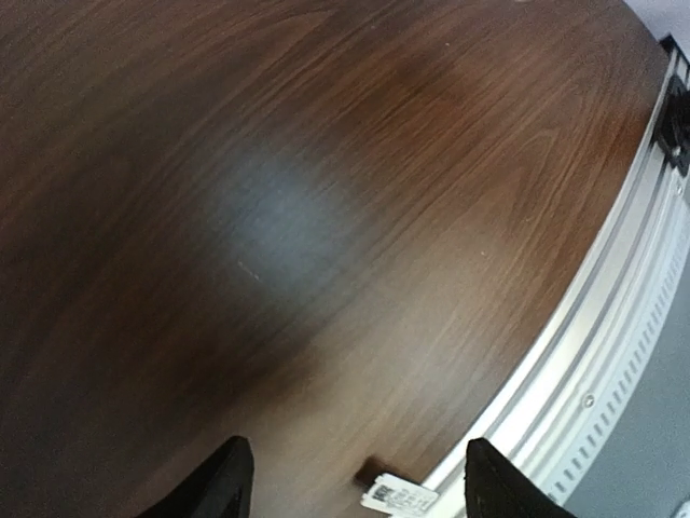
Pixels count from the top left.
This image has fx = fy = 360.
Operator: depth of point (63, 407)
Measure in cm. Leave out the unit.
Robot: 15.8
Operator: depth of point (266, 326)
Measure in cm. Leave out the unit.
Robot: 19.1
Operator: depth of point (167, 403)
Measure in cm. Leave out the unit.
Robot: 17.4
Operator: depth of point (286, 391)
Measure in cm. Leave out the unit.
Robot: 19.0
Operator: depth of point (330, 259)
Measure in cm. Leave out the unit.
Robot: 20.3
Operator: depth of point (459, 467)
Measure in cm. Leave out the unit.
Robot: 20.7
